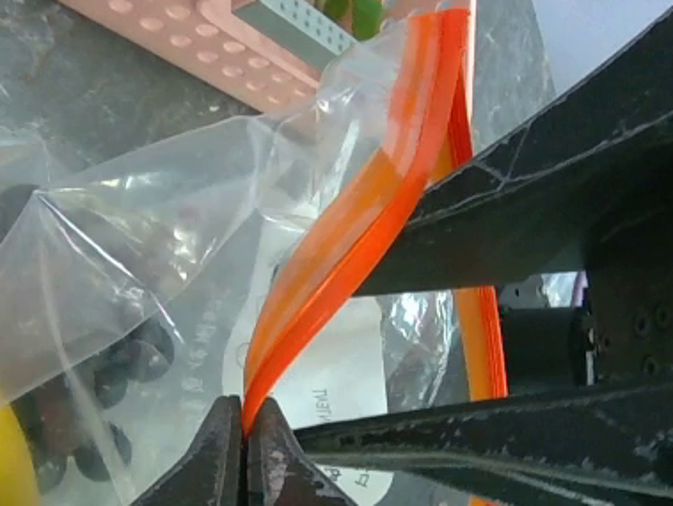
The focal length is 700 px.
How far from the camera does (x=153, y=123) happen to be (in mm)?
293

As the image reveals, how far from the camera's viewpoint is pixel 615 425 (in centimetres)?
11.0

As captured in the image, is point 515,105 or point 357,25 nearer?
point 357,25

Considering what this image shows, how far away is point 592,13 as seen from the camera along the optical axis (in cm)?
66.3

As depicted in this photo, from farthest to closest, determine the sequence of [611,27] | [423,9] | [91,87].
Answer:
[611,27], [423,9], [91,87]

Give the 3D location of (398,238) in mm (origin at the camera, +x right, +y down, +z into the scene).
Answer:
(12, -3, 142)

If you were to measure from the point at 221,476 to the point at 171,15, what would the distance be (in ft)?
0.680

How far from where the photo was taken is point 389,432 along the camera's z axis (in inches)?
5.21

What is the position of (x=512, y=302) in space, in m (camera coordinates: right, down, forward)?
(0.125, 0.037, 0.515)

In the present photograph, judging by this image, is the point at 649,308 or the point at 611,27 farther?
the point at 611,27

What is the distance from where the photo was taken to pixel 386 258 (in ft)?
0.486

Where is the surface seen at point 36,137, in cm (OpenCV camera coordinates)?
(-11.0, -4.3, 24.8)

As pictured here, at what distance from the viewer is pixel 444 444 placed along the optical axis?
126 millimetres

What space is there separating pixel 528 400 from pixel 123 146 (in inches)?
8.24

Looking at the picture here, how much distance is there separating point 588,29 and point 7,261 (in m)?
0.599

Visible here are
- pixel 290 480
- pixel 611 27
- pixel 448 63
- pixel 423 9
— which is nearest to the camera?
pixel 290 480

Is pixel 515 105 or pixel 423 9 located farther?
pixel 515 105

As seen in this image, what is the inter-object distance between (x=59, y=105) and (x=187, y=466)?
19.8 centimetres

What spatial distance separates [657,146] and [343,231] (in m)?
0.053

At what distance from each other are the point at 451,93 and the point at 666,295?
0.197 ft

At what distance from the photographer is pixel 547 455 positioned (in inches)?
4.52

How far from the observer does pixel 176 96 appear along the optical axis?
0.305 meters

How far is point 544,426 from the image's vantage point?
0.117 meters
